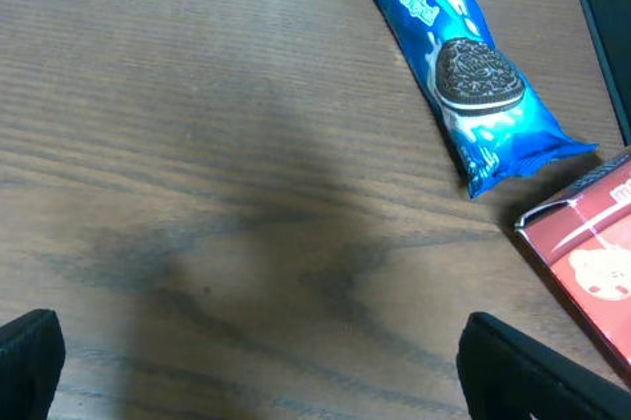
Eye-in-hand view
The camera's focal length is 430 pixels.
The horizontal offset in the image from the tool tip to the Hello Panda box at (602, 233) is 0.142 m right.
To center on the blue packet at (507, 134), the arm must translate right.
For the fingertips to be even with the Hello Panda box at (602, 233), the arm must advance 0.077 m.
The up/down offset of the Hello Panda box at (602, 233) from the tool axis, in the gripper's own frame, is 0.024 m down.
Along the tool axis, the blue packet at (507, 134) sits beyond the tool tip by 0.116 m.
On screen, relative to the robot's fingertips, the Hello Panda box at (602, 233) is higher.
